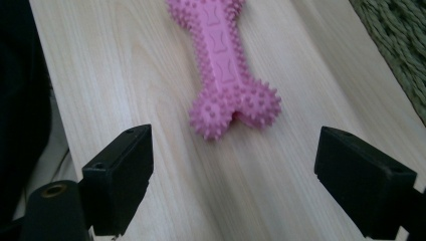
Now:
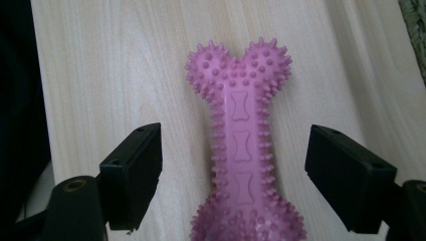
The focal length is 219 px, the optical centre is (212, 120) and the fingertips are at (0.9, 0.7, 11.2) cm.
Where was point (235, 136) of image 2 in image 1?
[212, 35]
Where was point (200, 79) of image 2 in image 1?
[177, 3]
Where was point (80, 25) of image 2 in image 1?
out of view
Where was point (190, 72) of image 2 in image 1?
[169, 1]
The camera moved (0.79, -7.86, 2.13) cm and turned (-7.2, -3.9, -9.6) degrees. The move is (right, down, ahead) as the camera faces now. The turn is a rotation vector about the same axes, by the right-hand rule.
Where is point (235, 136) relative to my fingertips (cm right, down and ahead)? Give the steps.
In image 1: (212, 35)
Lens distortion: small
Corrected for the turn = (212, 35) rotated by (7.2, 3.9, 9.6) degrees = (245, 4)
Shift in y = 4 - 136 = -132 px
Pixels from centre = 4 - 120 = -116 px
Depth = (focal length * move down - pixels from centre * move ahead) / shift = (219 * (-7.86) - (-116) * 2.13) / (-132) = (-1721.34 - (-247.08)) / (-132) = -1474.26 / (-132) = 11.2 cm
Right of the camera = (x - centre x) * depth / focal length = (235 - 212) * 11.2 / 219 = 1.2 cm
Down from the camera = (y - centre y) * depth / focal length = (136 - 120) * 11.2 / 219 = 0.8 cm
From the fingertips = (right, down, depth) - fingertips = (1.2, 0.8, 11.2) - (0.9, 0.7, 11.2) = (0.3, 0.1, 0.0) cm
Between the fingers? yes
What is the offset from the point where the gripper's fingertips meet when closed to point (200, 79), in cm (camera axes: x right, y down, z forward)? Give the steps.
In image 1: (177, 3)
Lens distortion: small
Corrected for the turn = (177, 3) rotated by (7.2, 3.9, 9.6) degrees = (214, -38)
Shift in y = -38 - 79 = -117 px
Pixels from centre = -38 - 120 = -158 px
Depth = (focal length * move down - pixels from centre * move ahead) / shift = (219 * (-7.86) - (-158) * 2.13) / (-117) = (-1721.34 - (-336.54)) / (-117) = -1384.8 / (-117) = 11.8 cm
Right of the camera = (x - centre x) * depth / focal length = (200 - 212) * 11.8 / 219 = -0.6 cm
Down from the camera = (y - centre y) * depth / focal length = (79 - 120) * 11.8 / 219 = -2.2 cm
From the fingertips = (right, down, depth) - fingertips = (-0.6, -2.2, 11.8) - (0.9, 0.7, 11.2) = (-1.5, -2.9, 0.6) cm
Between the fingers? no
